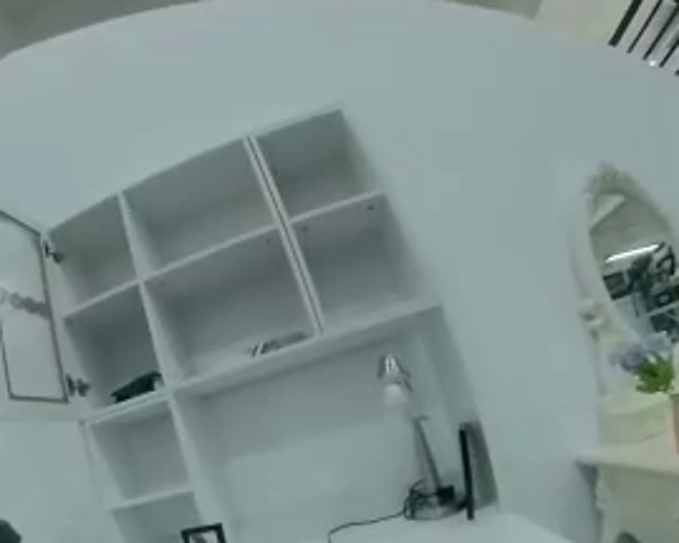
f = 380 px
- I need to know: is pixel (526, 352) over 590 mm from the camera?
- yes
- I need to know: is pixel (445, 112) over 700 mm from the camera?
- yes
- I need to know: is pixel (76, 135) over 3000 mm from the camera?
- no
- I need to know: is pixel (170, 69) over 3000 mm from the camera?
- no
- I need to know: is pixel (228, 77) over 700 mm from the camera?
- yes
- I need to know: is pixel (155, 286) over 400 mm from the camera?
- yes
